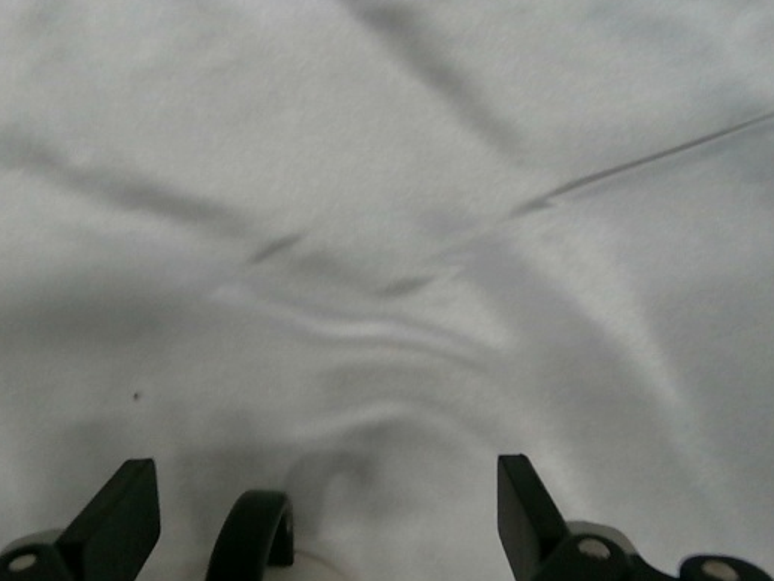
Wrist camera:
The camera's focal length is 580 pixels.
The cloth at [336, 199] — depth, in millimetres?
=> The depth is 213mm.
Vertically, in the gripper's view, how far is the cloth at [336, 199] from the jaws' center line, in millimetres?
=> You need 74mm up.
